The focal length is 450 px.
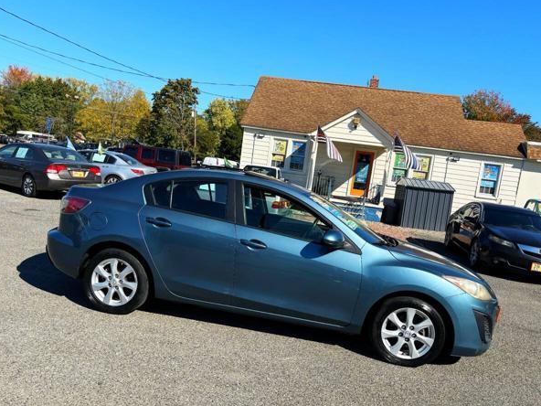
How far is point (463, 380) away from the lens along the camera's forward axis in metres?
3.84

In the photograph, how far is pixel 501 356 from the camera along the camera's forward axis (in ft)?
14.9

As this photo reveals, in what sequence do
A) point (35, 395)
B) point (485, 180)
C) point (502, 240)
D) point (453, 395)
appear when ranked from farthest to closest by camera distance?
1. point (485, 180)
2. point (502, 240)
3. point (453, 395)
4. point (35, 395)

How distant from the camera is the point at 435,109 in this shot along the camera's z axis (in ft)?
78.1

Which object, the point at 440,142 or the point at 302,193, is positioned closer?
the point at 302,193

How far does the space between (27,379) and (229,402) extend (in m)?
1.48

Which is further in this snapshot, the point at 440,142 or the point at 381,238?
the point at 440,142

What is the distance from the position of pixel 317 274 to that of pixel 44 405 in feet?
7.63

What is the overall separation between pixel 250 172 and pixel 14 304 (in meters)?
2.82

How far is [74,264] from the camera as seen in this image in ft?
15.2

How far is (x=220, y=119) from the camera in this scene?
79.3 meters

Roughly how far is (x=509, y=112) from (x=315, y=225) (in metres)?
54.1

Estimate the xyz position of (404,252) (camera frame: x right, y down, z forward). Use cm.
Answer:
(127, 47, 423)

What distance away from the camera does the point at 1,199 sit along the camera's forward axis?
11.2 metres

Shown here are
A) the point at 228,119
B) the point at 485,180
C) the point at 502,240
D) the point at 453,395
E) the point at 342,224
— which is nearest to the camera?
the point at 453,395

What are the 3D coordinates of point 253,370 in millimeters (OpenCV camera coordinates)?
(-138, 1368, 3617)

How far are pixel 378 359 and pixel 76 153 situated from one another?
11.9 m

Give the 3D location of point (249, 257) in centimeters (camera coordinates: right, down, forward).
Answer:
(-19, 51, 415)

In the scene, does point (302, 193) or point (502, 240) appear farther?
point (502, 240)

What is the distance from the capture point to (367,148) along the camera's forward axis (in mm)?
21346

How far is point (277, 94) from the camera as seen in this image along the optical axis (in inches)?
959

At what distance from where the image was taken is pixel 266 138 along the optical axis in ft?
71.4

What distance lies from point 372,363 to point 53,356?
271cm
